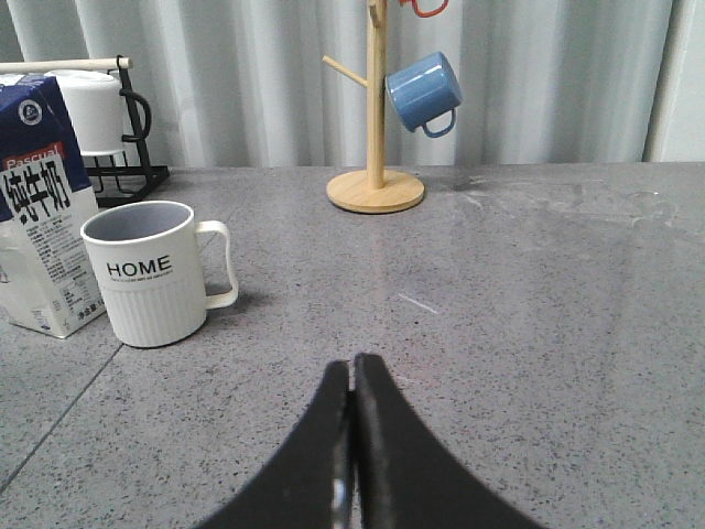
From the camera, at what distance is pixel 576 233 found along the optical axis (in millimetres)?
579

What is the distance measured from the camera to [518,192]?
694 mm

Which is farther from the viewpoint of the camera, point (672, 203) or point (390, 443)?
point (672, 203)

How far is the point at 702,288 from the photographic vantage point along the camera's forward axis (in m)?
0.473

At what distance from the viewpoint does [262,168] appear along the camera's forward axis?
836 millimetres

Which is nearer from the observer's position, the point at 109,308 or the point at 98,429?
the point at 98,429

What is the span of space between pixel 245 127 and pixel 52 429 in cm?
58.5

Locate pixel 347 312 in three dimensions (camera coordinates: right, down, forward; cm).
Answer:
(-0.1, 5.2, 46.5)

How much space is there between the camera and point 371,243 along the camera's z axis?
58.2 centimetres

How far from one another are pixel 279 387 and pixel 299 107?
539 millimetres

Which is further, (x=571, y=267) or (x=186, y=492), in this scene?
(x=571, y=267)

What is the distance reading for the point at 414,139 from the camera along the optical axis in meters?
0.817

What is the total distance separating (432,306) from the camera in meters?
0.467

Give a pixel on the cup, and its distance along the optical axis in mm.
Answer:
(147, 277), 403 mm

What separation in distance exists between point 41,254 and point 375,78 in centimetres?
39.2

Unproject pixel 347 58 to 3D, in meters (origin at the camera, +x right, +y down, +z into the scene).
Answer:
(-0.002, -0.272, 0.770)

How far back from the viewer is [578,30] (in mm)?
733

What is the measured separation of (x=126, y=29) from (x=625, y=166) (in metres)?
0.731
